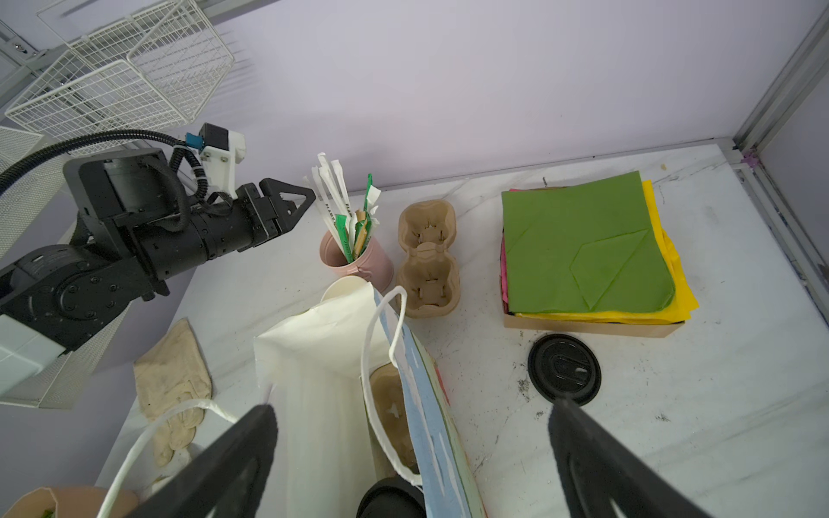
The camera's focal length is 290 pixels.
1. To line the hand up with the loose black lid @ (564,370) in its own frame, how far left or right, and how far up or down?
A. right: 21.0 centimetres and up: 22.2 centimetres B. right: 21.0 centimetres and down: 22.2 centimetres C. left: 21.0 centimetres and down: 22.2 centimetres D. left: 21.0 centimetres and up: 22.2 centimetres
B
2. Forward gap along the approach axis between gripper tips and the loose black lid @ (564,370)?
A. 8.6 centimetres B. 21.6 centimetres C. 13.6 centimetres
B
